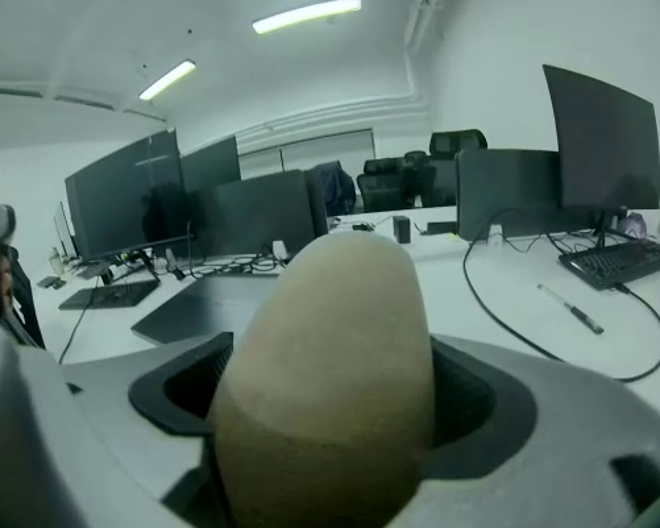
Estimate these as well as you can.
- Nearer to camera: the spot at 394,186, or the spot at 279,87?
- Looks like the spot at 394,186.
- Quick check: how far is the spot at 203,121 from the spot at 422,96? In centimeters, please.
- About 429 centimetres.
- So how far is the spot at 356,146 from the spot at 394,186? In centimeters, please.
- Close to 157 centimetres.
- Estimate the extra distance from the camera to the spot at 203,121 compared with the spot at 422,96. In centimeters, please.
- My estimate is 72 centimetres.
- What's the depth of the spot at 261,281 in this frame? In centimeters, please.
- Somewhere near 42 centimetres.
